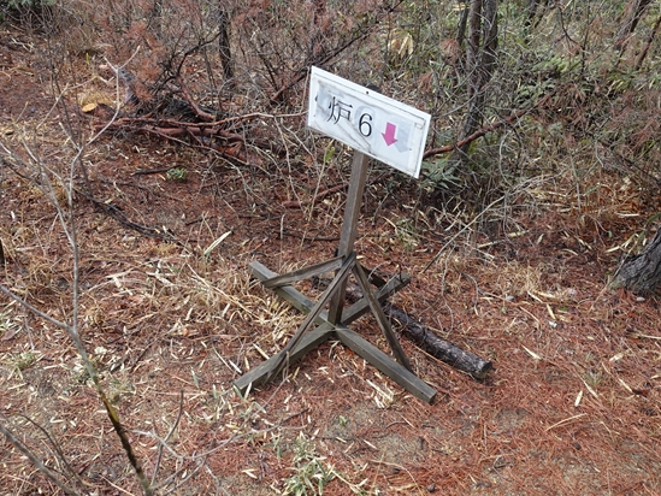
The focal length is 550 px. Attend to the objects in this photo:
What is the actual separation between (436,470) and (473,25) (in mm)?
2676

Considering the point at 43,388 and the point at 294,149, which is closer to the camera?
the point at 43,388

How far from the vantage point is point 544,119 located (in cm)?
378

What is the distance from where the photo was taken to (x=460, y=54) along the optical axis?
369 cm

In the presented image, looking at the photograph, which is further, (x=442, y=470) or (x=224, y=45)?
(x=224, y=45)

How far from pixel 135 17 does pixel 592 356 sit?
384 centimetres

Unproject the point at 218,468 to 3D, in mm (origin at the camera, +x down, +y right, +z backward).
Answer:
(845, -428, -2095)

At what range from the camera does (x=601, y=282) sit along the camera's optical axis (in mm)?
3221

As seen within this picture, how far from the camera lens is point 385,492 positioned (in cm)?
207

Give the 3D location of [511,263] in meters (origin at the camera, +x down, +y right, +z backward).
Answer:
(0.09, 1.08, -3.30)

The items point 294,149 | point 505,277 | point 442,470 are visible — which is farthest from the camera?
point 294,149

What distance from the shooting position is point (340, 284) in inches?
97.0

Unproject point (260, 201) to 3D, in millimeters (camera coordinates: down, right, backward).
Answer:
(-301, -454, -3579)

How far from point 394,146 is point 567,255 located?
1899 mm

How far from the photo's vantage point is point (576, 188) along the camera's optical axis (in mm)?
3721

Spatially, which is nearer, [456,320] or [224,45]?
[456,320]

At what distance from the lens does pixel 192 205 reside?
11.5ft

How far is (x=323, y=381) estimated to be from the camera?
8.21 feet

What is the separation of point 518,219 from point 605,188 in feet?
2.31

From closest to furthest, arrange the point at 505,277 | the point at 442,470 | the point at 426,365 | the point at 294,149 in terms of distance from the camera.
the point at 442,470 → the point at 426,365 → the point at 505,277 → the point at 294,149

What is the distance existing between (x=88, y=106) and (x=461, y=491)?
12.0 ft

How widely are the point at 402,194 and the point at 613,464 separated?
2.07m

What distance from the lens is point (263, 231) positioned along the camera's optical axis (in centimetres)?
338
